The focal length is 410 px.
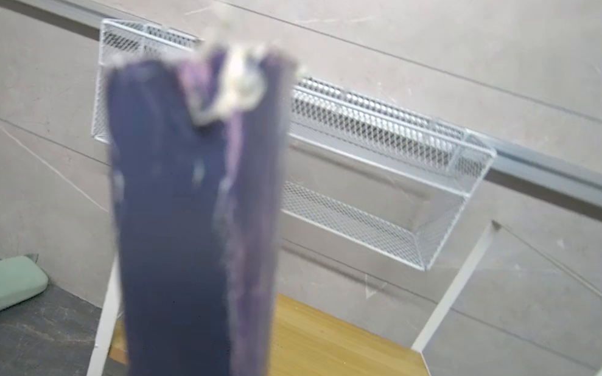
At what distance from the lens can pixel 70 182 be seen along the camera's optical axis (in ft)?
2.06

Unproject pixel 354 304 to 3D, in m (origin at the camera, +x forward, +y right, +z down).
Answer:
(0.622, 0.073, 0.164)

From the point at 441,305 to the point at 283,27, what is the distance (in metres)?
0.37

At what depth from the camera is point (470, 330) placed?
61.6 centimetres

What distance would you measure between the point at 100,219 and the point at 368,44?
1.521ft

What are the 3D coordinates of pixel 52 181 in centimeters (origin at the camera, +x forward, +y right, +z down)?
(62.9, -42.2, -1.5)

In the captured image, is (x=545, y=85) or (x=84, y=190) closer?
(x=545, y=85)

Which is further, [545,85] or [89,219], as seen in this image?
[89,219]

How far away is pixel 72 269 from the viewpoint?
643 mm

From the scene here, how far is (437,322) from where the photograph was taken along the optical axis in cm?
47.4

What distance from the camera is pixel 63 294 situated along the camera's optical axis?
614 millimetres

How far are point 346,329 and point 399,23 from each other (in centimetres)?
34.7

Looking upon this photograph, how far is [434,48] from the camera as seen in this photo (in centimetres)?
56.3

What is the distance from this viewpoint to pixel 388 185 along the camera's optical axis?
59.4 cm

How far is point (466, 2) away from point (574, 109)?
16.7 centimetres

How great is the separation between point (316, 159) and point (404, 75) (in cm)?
13.9

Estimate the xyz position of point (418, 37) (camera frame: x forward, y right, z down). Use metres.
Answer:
(0.562, 0.129, -0.162)

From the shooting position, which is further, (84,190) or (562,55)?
(84,190)

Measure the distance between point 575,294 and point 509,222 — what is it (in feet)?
0.39

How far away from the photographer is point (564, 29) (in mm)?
552

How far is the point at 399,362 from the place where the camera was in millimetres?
439
